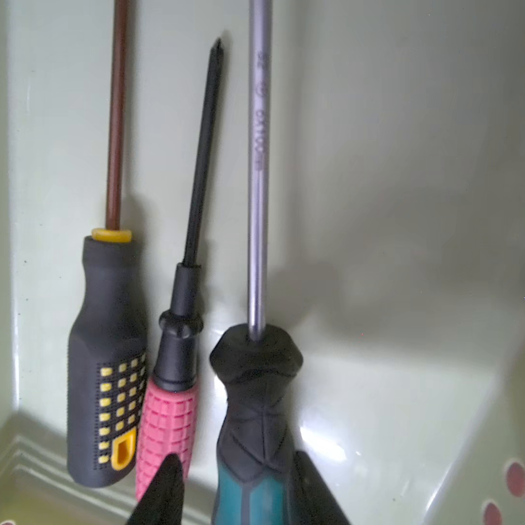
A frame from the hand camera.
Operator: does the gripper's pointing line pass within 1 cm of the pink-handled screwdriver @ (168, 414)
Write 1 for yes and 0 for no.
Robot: 0
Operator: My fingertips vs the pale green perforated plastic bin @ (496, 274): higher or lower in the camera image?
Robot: In the camera image, the fingertips appear lower than the pale green perforated plastic bin @ (496, 274).
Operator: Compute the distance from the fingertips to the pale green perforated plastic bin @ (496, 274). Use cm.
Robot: My estimate: 9.5 cm.
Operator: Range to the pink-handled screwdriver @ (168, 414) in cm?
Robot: It's 12.1 cm away.
